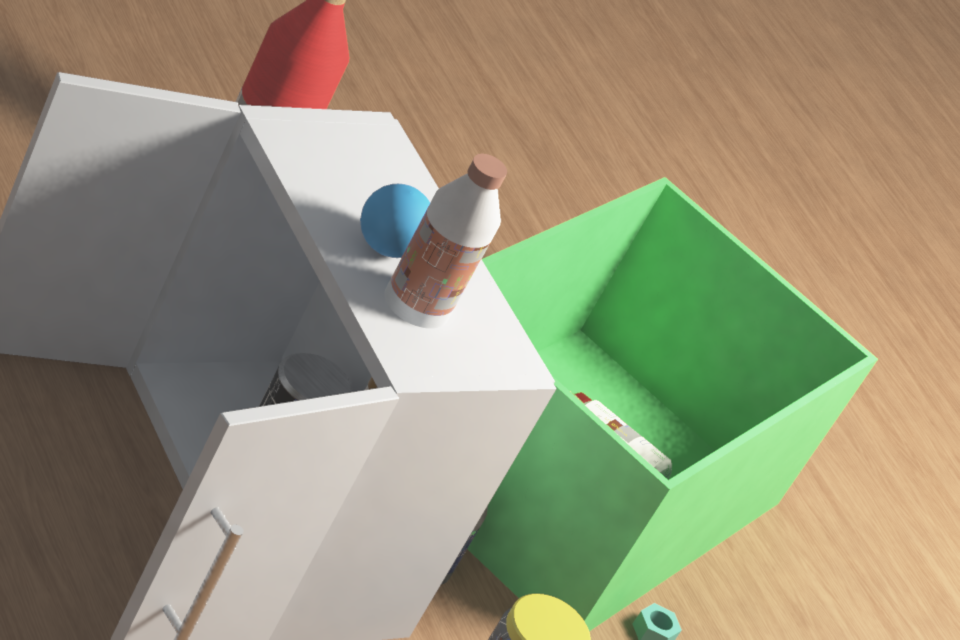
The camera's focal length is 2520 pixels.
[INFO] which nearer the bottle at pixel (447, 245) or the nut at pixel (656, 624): the bottle
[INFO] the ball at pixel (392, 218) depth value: 2.1 m
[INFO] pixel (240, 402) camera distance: 2.4 m
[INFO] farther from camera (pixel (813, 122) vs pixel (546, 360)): pixel (813, 122)
